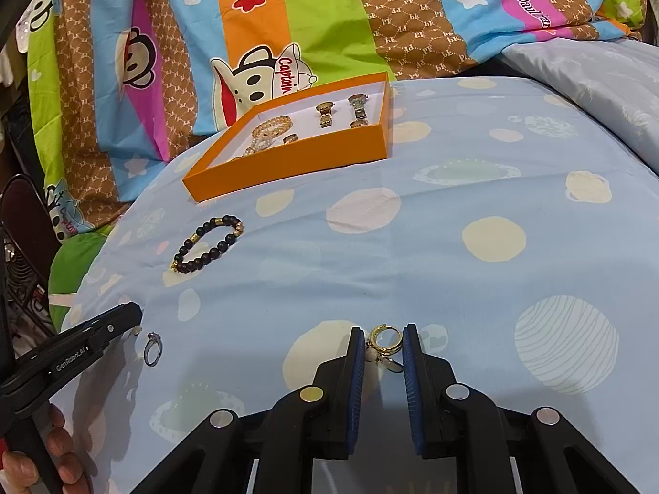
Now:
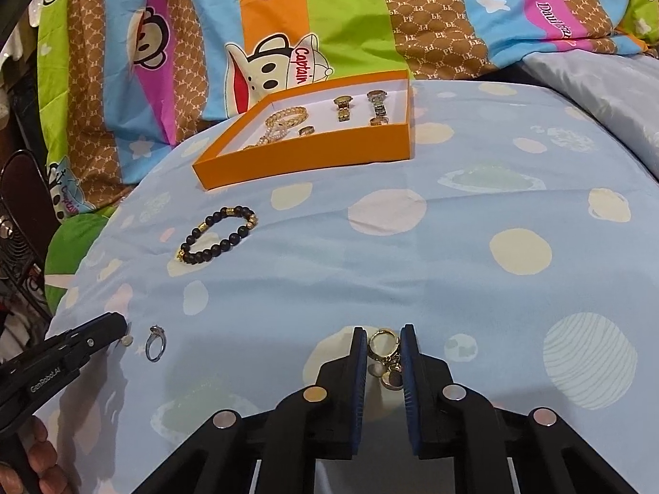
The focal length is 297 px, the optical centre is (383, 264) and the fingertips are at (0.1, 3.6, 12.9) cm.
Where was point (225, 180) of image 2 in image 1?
[214, 192]
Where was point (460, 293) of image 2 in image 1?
[431, 284]
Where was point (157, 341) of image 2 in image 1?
[154, 347]
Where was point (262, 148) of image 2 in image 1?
[247, 158]
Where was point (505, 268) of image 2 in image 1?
[477, 256]
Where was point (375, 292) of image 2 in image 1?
[350, 288]
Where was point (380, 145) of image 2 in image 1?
[357, 147]
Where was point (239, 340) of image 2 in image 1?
[227, 340]
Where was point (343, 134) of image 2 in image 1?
[322, 139]
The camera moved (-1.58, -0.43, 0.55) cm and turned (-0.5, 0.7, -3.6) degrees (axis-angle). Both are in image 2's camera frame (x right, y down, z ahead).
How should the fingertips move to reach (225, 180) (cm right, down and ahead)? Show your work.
Same point in image 1: (214, 192)
Lens distortion: too large to triangulate
Depth ≈ 24.6 cm
Right of the camera ≈ -15.1 cm
Down from the camera ≈ -8.0 cm
From the fingertips = (right, down, depth) - fingertips = (-15.1, -8.0, 24.6) - (0.1, 3.6, 12.9) = (-15.2, -11.6, 11.7) cm
Between the fingers? no
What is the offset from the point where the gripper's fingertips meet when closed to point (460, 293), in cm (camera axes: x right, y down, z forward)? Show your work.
Same point in image 1: (431, 284)
Lens distortion: small
With the camera's turn undone = (431, 284) rotated by (0.5, -0.7, 3.6) degrees = (426, 284)
Disparity in x = 426 - 460 = -34 px
Pixels from centre = 426 - 383 = 43 px
Depth = (focal length · move right - pixels from centre · move ahead) / disparity = (297 · (-1.58) - 43 · 0.55) / (-34) = (-469.26 - 23.65) / (-34) = -492.91 / (-34) = 14.5 cm
Right of the camera = (x - centre x) · depth / focal length = (460 - 383) · 14.5 / 297 = 3.8 cm
Down from the camera = (y - centre y) · depth / focal length = (293 - 264) · 14.5 / 297 = 1.4 cm
From the fingertips = (right, down, depth) - fingertips = (3.8, 1.4, 14.5) - (0.1, 3.6, 12.9) = (3.7, -2.2, 1.6) cm
Between the fingers? no
